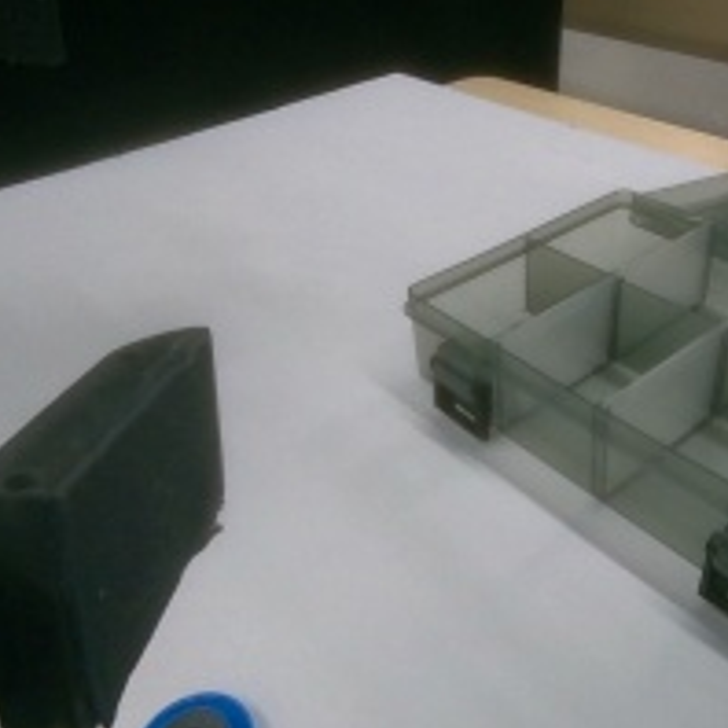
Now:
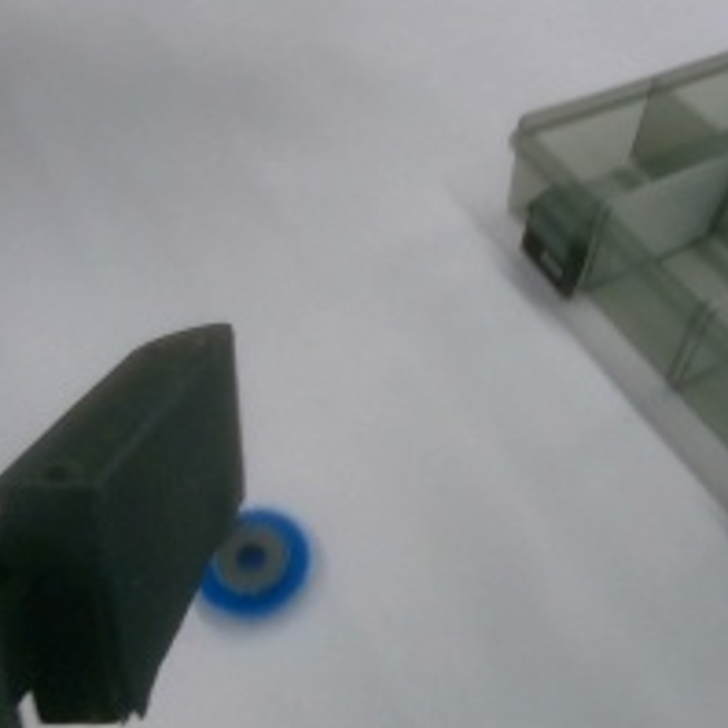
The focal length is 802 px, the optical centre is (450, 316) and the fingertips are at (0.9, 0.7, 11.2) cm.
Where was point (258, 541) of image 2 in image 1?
[198, 726]
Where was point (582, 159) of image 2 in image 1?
[478, 317]
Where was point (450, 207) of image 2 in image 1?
[364, 384]
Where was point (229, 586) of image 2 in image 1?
out of view
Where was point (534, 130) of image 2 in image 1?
[425, 296]
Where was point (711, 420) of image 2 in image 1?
[642, 521]
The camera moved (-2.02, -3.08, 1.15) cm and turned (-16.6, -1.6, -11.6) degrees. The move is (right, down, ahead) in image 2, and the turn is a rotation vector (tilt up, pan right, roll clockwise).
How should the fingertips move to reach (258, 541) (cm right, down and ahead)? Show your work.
Match in image 1: (198, 726)
Lens distortion: small
Without the rotation = (198, 726) rotated by (16.6, 1.6, 11.6) degrees = (195, 414)
Parallax in y = 414 - 541 = -127 px
Pixels from centre = 414 - 316 = 98 px
Depth = (focal length × move down - pixels from centre × move ahead) / parallax = (802 × (-3.08) - 98 × 1.15) / (-127) = (-2470.16 - 112.7) / (-127) = -2582.86 / (-127) = 20.3 cm
Right of the camera = (x - centre x) × depth / focal length = (258 - 450) × 20.3 / 802 = -4.9 cm
Down from the camera = (y - centre y) × depth / focal length = (541 - 316) × 20.3 / 802 = 5.7 cm
Offset = (right, down, depth) - fingertips = (-4.9, 5.7, 20.3) - (0.9, 0.7, 11.2) = (-5.8, 5.0, 9.1) cm
Between the fingers? no
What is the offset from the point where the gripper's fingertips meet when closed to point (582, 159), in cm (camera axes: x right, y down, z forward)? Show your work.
Match in image 1: (478, 317)
Lens distortion: small
Without the rotation = (478, 317) rotated by (16.6, 1.6, 11.6) degrees = (526, 88)
Parallax in y = 88 - 159 = -71 px
Pixels from centre = 88 - 316 = -228 px
Depth = (focal length × move down - pixels from centre × move ahead) / parallax = (802 × (-3.08) - (-228) × 1.15) / (-71) = (-2470.16 - (-262.2)) / (-71) = -2207.96 / (-71) = 31.1 cm
Right of the camera = (x - centre x) × depth / focal length = (582 - 450) × 31.1 / 802 = 5.1 cm
Down from the camera = (y - centre y) × depth / focal length = (159 - 316) × 31.1 / 802 = -6.1 cm
Offset = (right, down, depth) - fingertips = (5.1, -6.1, 31.1) - (0.9, 0.7, 11.2) = (4.2, -6.8, 19.9) cm
Between the fingers? no
